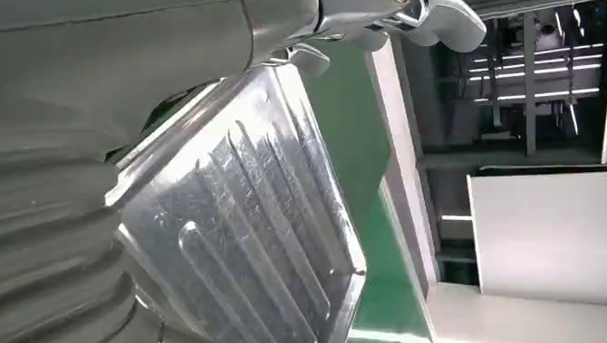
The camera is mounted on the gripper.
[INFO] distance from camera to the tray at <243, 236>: 11 in
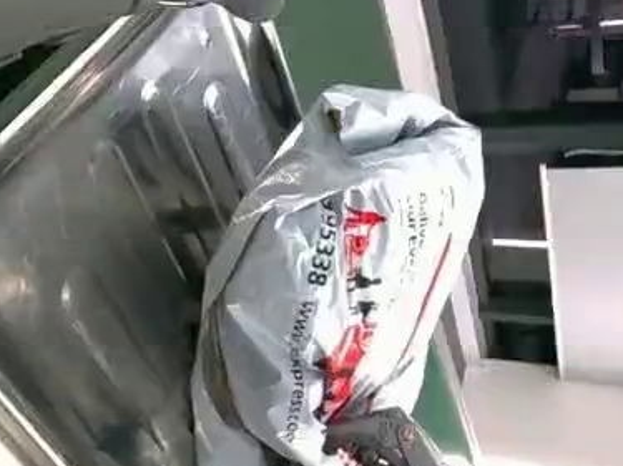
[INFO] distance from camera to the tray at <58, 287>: 9 in
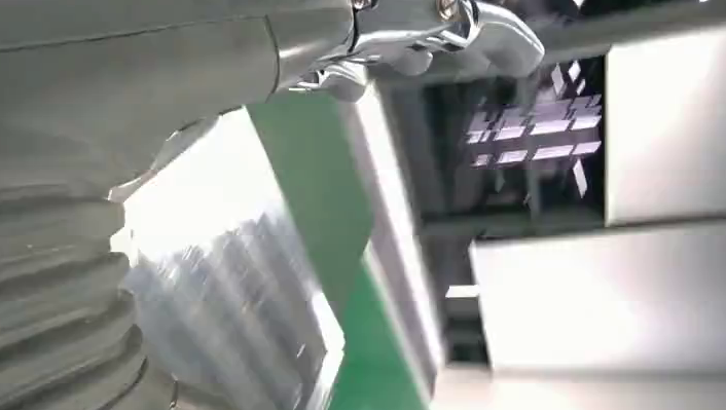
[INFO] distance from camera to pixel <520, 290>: 98 in
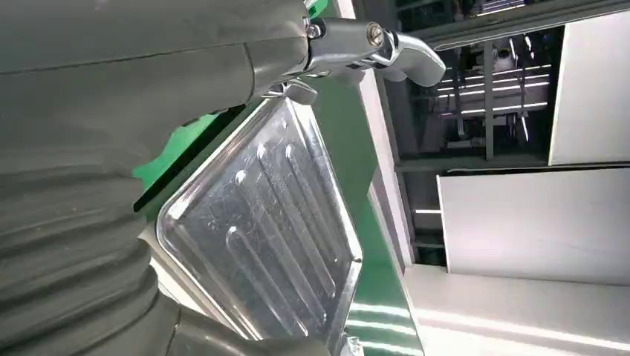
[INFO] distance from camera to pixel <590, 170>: 79 in
